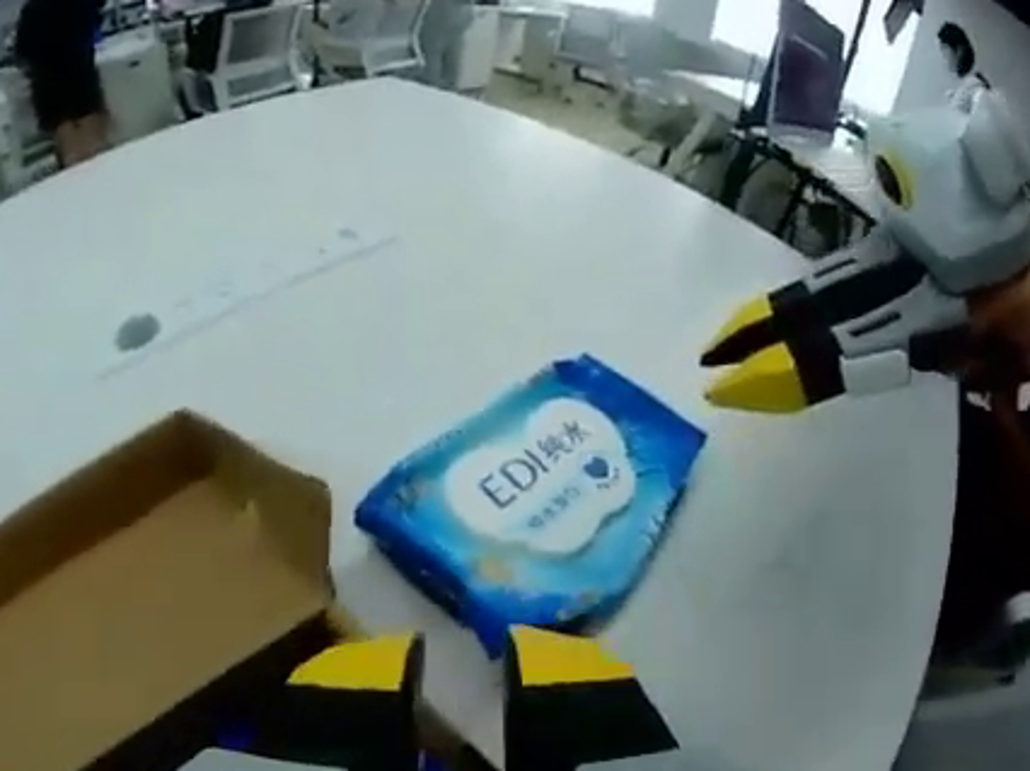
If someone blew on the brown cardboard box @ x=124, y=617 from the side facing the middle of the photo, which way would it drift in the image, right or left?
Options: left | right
left
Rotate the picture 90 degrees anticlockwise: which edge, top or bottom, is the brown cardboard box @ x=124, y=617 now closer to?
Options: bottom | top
bottom
